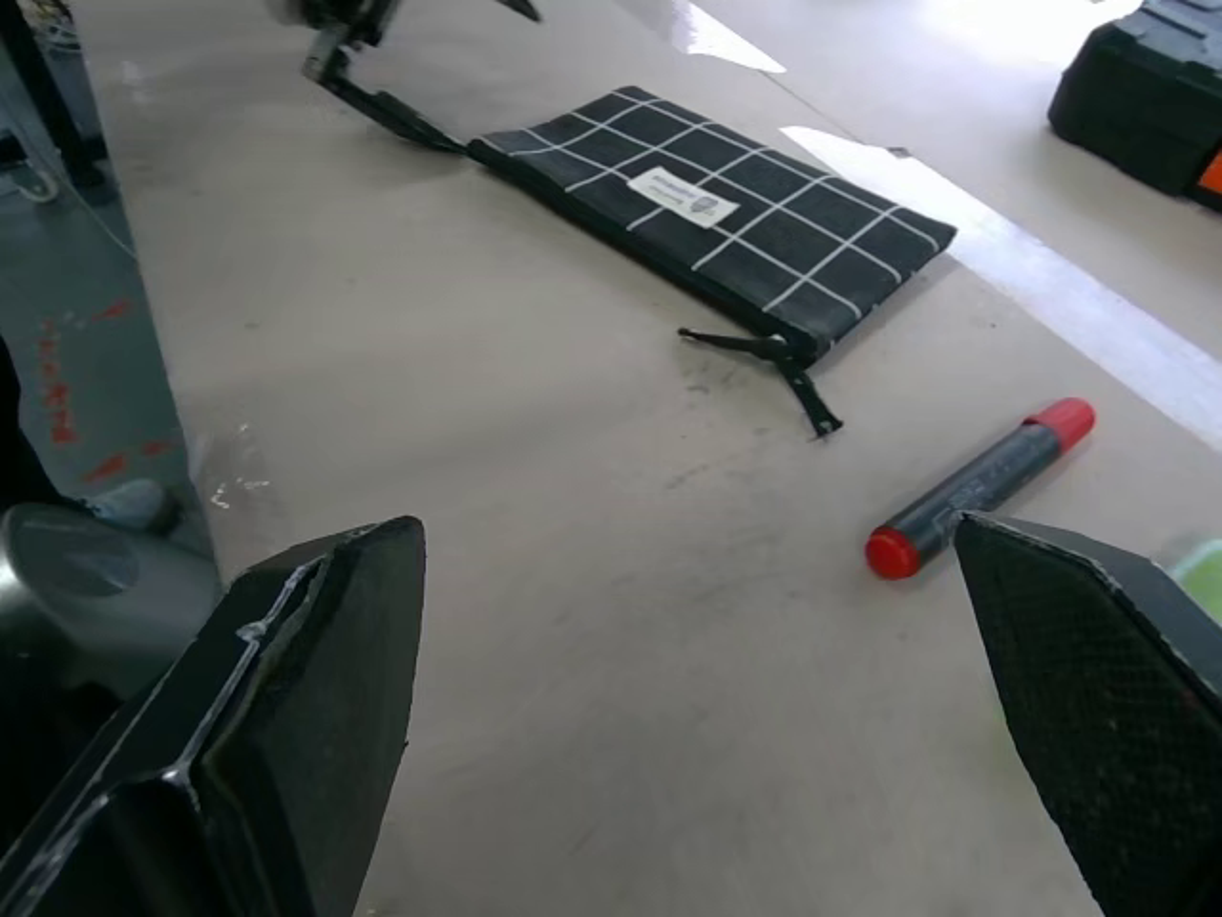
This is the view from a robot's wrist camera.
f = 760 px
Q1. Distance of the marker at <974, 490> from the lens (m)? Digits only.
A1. 0.236

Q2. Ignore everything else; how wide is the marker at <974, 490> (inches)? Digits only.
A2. 0.6

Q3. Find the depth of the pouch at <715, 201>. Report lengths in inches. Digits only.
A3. 13.6

